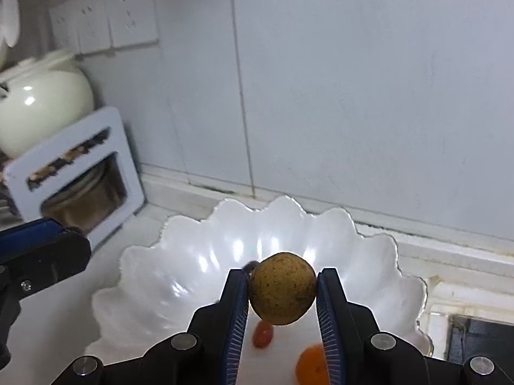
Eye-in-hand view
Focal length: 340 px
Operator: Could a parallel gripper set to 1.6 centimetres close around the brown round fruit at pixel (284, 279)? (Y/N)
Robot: N.
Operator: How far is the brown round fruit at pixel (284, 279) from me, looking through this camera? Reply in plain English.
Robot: The depth of the brown round fruit at pixel (284, 279) is 11.7 centimetres.
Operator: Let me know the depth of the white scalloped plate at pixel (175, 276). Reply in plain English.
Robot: The distance from the camera to the white scalloped plate at pixel (175, 276) is 32.6 centimetres.
